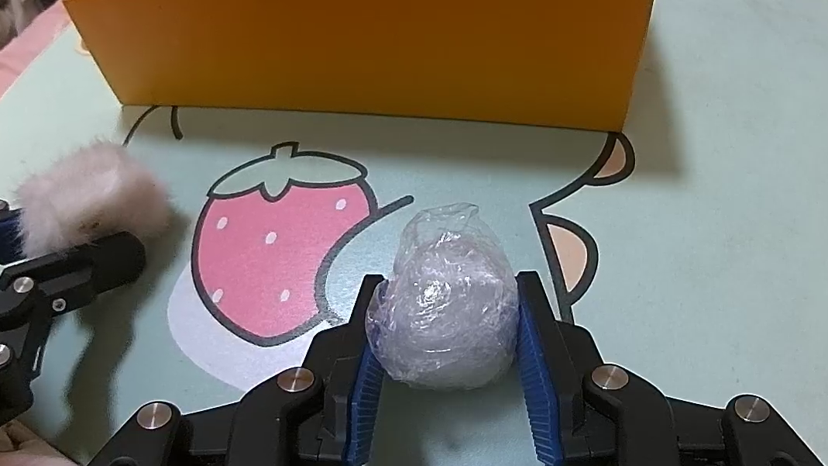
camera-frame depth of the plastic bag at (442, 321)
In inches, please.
3.9 inches
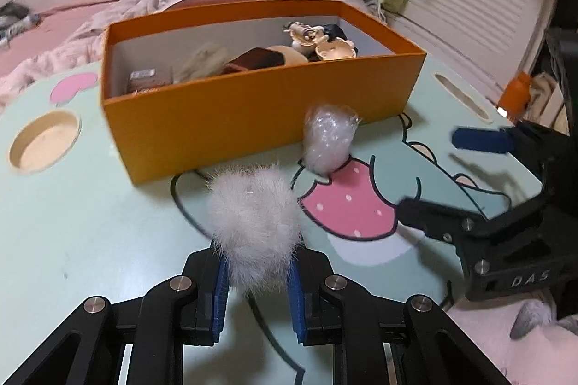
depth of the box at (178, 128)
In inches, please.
6.0 inches
